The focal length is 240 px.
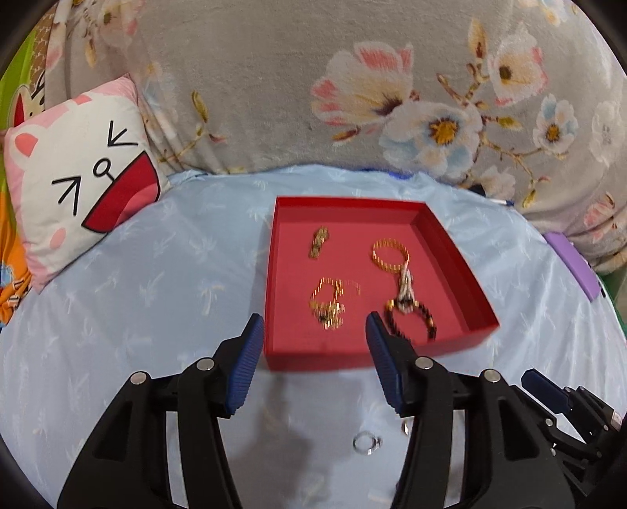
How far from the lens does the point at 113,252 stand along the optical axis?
0.298 m

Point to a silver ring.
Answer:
[366,443]

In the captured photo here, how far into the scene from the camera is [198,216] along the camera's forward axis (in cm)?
35.1

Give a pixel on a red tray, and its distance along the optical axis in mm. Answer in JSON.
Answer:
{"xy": [314, 358], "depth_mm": 183}

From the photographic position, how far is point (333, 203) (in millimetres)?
357

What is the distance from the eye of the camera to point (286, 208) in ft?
1.172

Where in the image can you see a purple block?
(572,262)

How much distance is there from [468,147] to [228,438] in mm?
605

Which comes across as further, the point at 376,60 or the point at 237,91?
the point at 237,91

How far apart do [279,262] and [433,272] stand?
0.707ft

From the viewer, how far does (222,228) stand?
0.344 metres

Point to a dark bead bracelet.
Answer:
(412,325)

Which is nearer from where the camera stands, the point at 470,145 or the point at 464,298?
the point at 464,298

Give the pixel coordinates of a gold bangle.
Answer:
(390,255)

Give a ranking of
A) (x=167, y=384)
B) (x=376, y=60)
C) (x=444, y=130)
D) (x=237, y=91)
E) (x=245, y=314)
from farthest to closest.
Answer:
(x=444, y=130) → (x=237, y=91) → (x=376, y=60) → (x=245, y=314) → (x=167, y=384)

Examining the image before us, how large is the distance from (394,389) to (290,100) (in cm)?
44.3

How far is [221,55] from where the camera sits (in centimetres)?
28.8

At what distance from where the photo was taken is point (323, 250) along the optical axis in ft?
1.097

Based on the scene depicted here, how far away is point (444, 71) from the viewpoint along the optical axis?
0.925ft

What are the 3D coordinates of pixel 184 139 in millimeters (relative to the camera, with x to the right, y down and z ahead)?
(-277, -246, 420)

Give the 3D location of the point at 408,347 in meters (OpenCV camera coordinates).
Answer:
(0.038, 0.037, 0.086)

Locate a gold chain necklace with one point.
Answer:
(327, 307)

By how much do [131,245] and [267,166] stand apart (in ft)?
1.032
